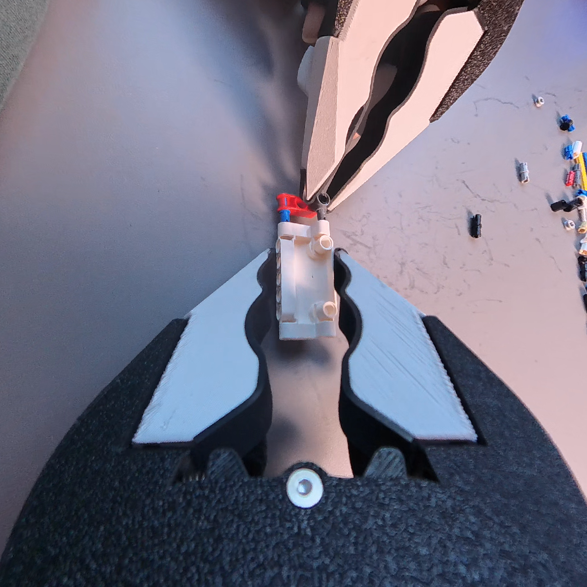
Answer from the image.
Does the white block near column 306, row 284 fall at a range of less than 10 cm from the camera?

no

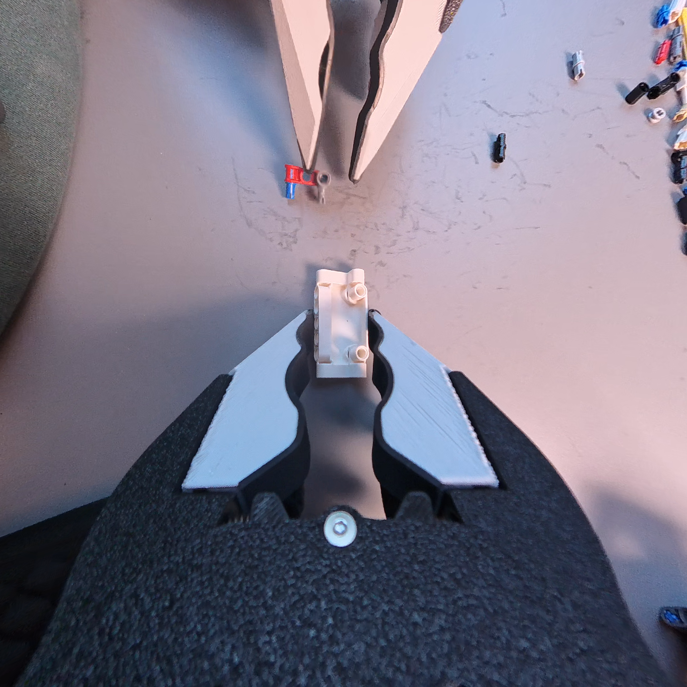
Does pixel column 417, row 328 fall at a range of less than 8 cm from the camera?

no

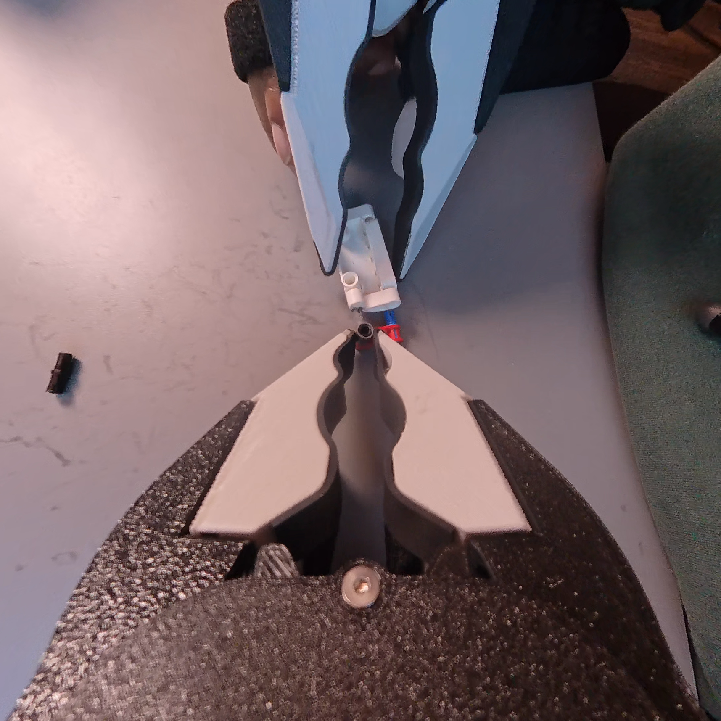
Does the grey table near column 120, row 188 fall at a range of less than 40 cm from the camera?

yes

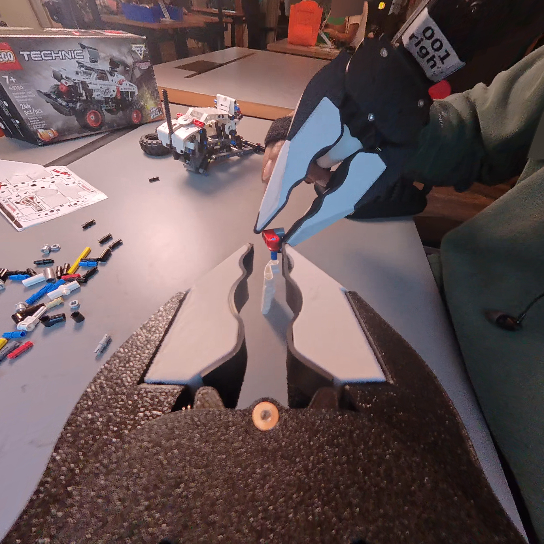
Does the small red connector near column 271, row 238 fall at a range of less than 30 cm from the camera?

yes

